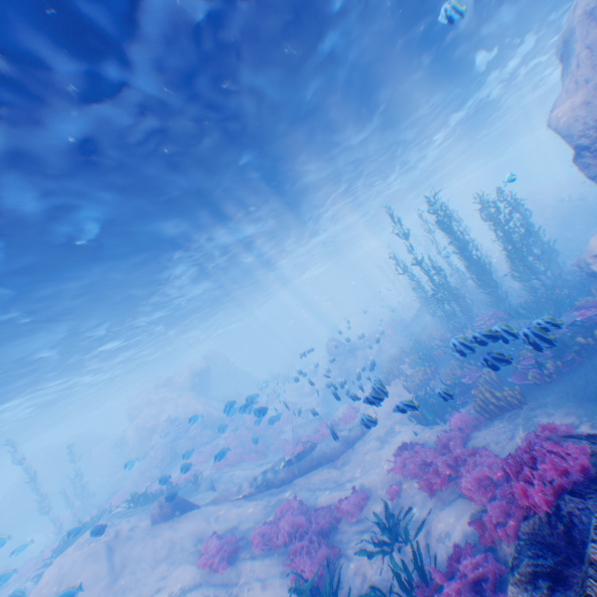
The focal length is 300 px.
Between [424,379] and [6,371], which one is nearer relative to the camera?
[424,379]

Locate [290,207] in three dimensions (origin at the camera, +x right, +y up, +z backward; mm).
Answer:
(-518, 5937, -19484)

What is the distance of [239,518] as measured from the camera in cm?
1149

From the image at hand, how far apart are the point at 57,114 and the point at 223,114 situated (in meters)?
4.41

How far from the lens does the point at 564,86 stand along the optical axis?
10.1 metres

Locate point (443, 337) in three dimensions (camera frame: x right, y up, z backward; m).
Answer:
(7.02, -1.87, -14.44)

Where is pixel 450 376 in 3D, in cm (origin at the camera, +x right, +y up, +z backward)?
(657, -338, -1294)

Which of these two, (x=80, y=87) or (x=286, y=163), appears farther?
(x=286, y=163)

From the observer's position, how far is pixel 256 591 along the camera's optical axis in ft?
27.0

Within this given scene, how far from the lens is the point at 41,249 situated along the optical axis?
1027cm

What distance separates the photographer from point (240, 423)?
25.6 m

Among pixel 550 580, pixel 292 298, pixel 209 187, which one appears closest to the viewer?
pixel 550 580

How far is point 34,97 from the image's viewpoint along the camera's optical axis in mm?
6234

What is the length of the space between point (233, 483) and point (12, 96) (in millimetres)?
15699

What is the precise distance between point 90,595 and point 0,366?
1294 cm

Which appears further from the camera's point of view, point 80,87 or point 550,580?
point 80,87

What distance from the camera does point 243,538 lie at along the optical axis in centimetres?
1023

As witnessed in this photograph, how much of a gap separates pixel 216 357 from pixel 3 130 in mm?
36795

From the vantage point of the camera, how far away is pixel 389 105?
48.8 feet

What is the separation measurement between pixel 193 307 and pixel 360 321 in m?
25.3

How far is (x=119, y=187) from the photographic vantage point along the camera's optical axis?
32.0 feet

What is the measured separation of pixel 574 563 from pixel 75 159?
40.7 ft

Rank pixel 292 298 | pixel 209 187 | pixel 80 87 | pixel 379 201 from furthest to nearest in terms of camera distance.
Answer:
pixel 292 298 → pixel 379 201 → pixel 209 187 → pixel 80 87
